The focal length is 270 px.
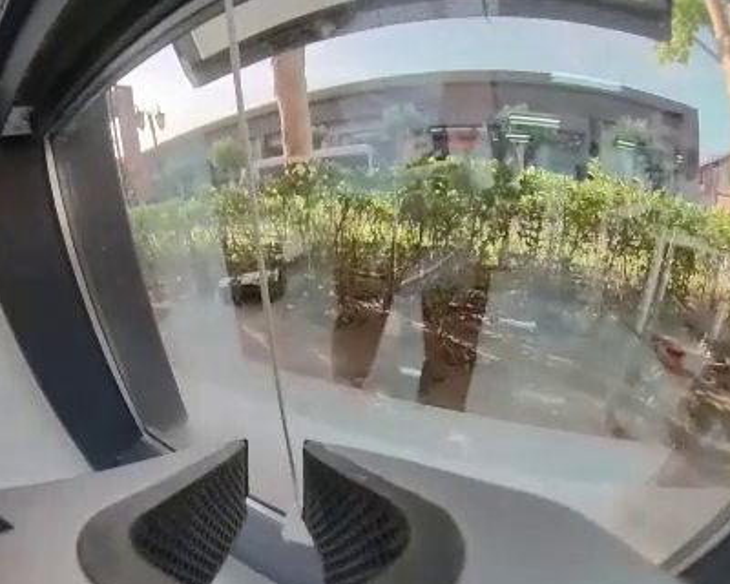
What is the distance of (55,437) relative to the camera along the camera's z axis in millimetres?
237

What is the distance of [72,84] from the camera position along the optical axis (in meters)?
0.15

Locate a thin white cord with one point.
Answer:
(250, 172)

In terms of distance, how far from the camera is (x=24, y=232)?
0.610 feet

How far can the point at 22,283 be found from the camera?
190mm

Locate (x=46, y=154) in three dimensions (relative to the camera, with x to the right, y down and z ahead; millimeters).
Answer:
(-411, -207, 192)

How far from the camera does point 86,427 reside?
0.29 metres

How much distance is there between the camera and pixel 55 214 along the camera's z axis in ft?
0.73

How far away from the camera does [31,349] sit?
205mm

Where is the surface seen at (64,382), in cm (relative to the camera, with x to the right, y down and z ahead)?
(-46.4, 14.7, 25.5)

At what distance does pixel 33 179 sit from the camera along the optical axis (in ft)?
0.60

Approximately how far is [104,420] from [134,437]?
8.2cm
